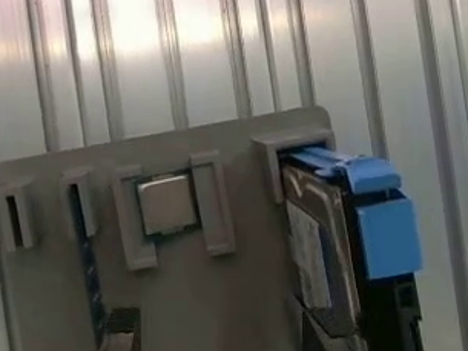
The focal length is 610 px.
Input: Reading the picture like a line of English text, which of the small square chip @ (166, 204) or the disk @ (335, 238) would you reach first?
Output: The small square chip
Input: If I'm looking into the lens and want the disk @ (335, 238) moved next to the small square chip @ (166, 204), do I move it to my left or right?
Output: Right
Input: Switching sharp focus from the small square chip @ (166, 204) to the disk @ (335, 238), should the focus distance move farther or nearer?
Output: Nearer
